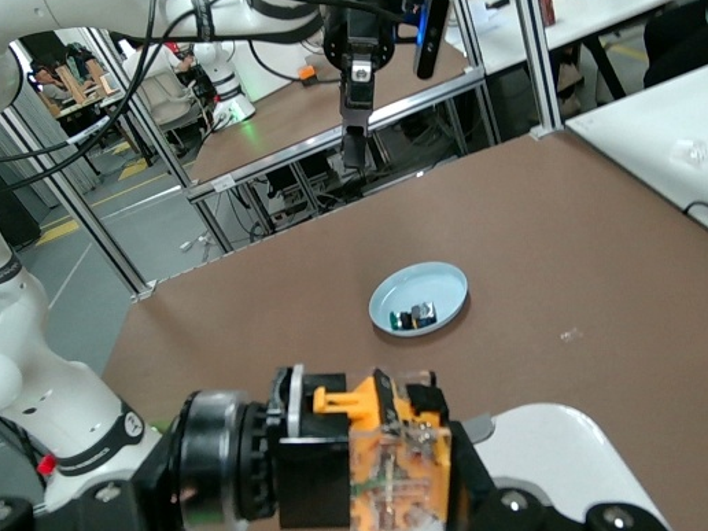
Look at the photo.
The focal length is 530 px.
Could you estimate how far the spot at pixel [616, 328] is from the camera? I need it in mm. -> ~768 mm
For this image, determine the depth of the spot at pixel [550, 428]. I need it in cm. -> ~51.1 cm
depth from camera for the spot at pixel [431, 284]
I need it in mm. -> ~989 mm
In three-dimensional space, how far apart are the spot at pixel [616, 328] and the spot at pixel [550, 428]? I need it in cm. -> ~32.8 cm
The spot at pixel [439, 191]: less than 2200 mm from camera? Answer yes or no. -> yes
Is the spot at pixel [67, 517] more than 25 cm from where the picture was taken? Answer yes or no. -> no
